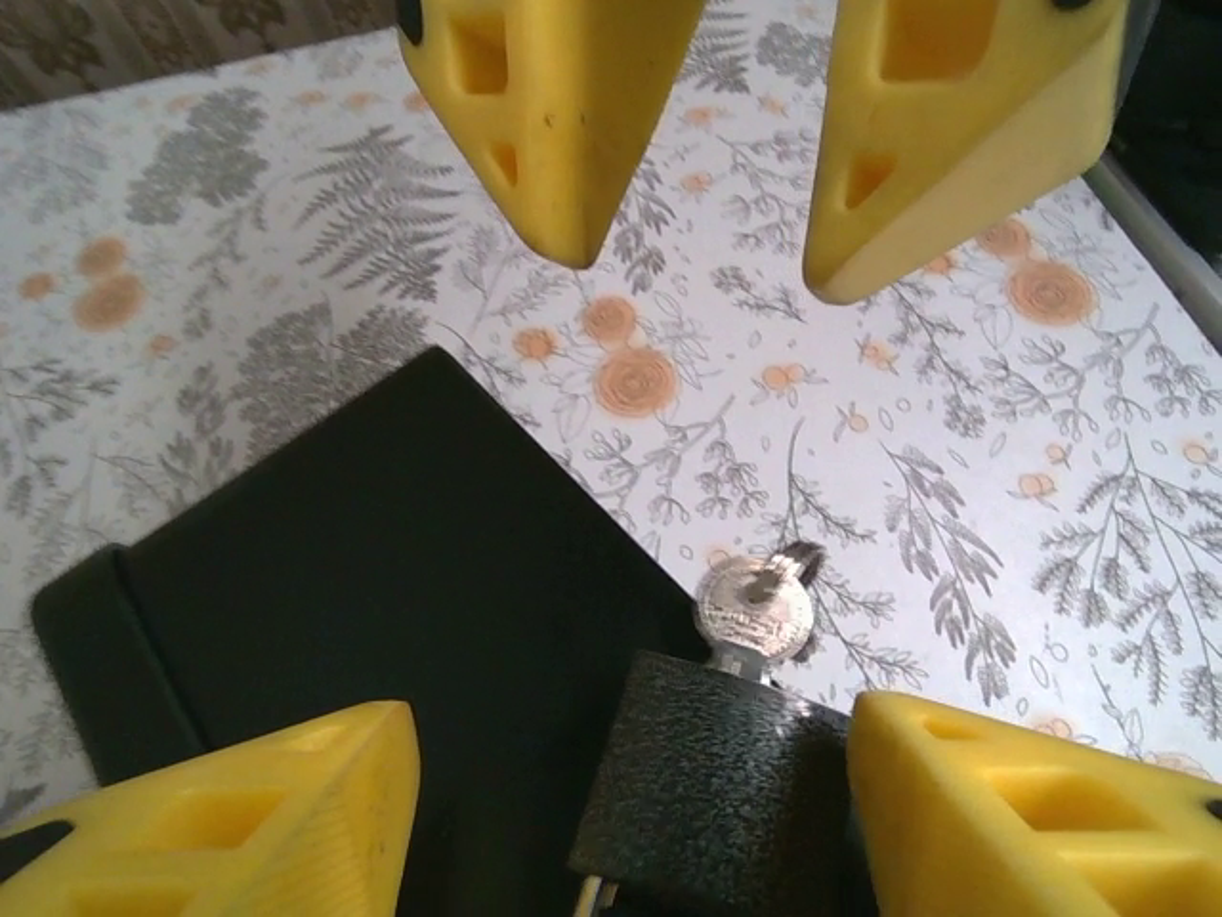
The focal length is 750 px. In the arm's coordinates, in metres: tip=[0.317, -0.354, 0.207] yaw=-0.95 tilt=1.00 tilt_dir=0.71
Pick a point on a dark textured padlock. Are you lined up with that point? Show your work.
Dark textured padlock: at (715, 816)
Where the gripper would land if it went straight down: (633, 734)
Error right in the image ≈ 0.009 m
Error up in the image ≈ -0.009 m
Image right, in the arm's axes = (cos(yaw), sin(yaw)) = (cos(-0.95), sin(-0.95)) = (0.582, -0.813)
Image up, in the arm's axes = (-sin(yaw), cos(yaw)) = (0.813, 0.582)
Move = error right · image right + error up · image up = 0.009 · (0.582, -0.813) + (-0.009) · (0.813, 0.582) = (-0.002, -0.013) m
New position = tip + move = (0.317, -0.354) + (-0.002, -0.013) = (0.315, -0.367) m
Distance to move = √((-0.002)² + (-0.013)²) = 0.013 m
Lined up (within 0.02 m)? 0.013 < 0.02, so yes
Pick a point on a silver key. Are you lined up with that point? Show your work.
Silver key: at (753, 600)
Where the gripper would land if it went straight down: (633, 734)
Error right in the image ≈ 0.016 m
Error up in the image ≈ 0.019 m
Image right, in the arm's axes = (cos(yaw), sin(yaw)) = (cos(-0.95), sin(-0.95)) = (0.582, -0.813)
Image up, in the arm's axes = (-sin(yaw), cos(yaw)) = (0.813, 0.582)
Move = error right · image right + error up · image up = 0.016 · (0.582, -0.813) + 0.019 · (0.813, 0.582) = (0.025, -0.002) m
New position = tip + move = (0.317, -0.354) + (0.025, -0.002) = (0.342, -0.356) m
Distance to move = √(0.025² + (-0.002)²) = 0.025 m
Lined up (within 0.02 m)? 0.025 ≥ 0.02, so no
